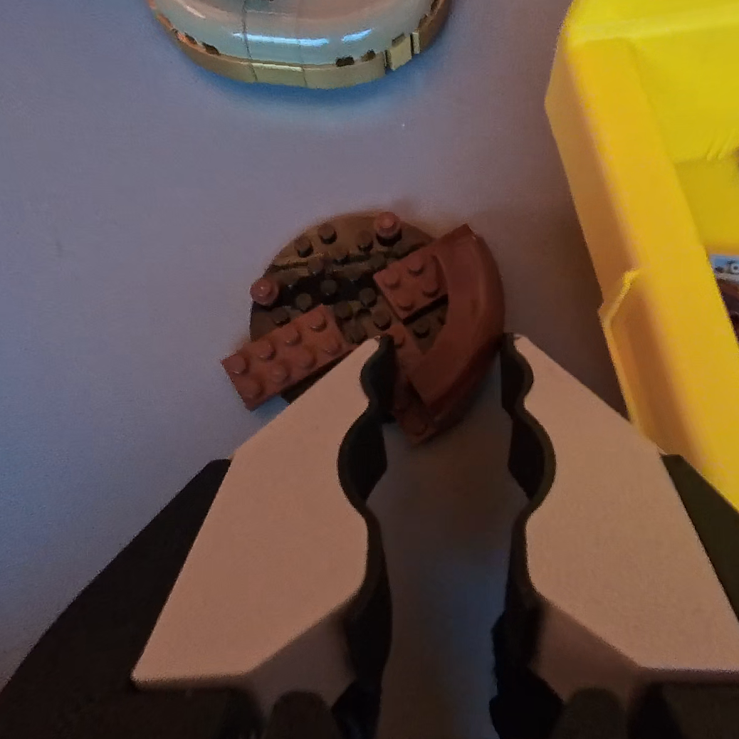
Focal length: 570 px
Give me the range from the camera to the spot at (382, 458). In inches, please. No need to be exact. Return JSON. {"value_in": 4}
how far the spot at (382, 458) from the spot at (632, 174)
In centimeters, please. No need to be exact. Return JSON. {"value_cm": 8}
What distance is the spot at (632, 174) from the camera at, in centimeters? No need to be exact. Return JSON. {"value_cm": 12}
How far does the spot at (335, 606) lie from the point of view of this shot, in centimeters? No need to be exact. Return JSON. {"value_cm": 7}
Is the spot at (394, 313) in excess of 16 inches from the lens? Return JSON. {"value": false}
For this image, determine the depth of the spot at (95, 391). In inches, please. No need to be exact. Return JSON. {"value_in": 7}
